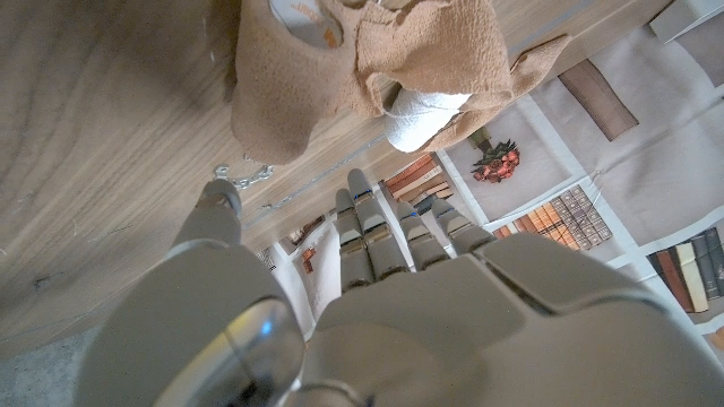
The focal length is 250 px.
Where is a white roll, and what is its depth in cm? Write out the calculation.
Location: (421, 113)
Opposite edges: (402, 89), (439, 128)
Size in pixels = sqrt((439 - 402)^2 + (128 - 89)^2) = 54 px
True size: about 4.7 cm
Depth = focal length * true size / size in pixels = 250 * 4.7 / 54 = 21.8 cm
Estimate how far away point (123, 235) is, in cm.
26.0
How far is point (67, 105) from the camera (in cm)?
11.7
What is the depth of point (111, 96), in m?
0.123
